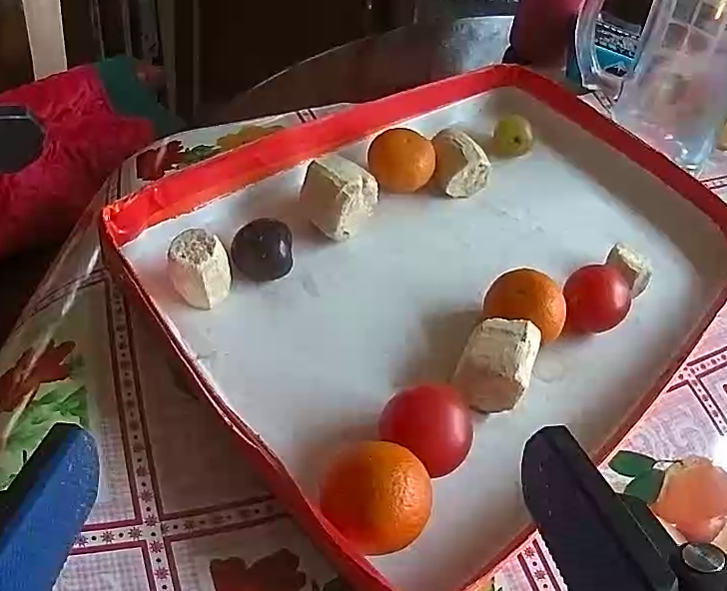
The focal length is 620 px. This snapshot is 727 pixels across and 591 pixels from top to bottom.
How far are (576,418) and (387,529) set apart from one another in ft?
0.356

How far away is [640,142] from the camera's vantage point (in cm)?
34.8

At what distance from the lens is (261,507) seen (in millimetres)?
199

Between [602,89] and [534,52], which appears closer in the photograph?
[602,89]

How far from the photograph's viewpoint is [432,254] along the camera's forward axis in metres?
0.293

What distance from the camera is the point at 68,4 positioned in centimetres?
103.4

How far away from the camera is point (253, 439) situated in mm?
181

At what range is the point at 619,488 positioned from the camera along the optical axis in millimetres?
223

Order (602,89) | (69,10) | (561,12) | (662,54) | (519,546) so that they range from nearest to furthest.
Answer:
1. (519,546)
2. (662,54)
3. (602,89)
4. (561,12)
5. (69,10)

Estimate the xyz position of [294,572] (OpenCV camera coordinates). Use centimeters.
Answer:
(-2.1, 9.1, 18.6)

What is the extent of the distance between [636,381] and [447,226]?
0.121 m

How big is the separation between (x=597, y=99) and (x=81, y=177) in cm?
52.7

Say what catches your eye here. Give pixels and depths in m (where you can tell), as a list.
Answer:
- tomato (428, 428): 0.199 m
- clear jug (676, 57)
- orange (376, 496): 0.173 m

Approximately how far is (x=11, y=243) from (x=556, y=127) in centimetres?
53.5

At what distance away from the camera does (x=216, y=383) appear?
0.745 feet

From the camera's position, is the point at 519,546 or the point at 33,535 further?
the point at 519,546

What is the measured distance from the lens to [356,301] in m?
0.265

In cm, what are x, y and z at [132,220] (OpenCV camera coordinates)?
(-10.0, -3.2, 25.3)
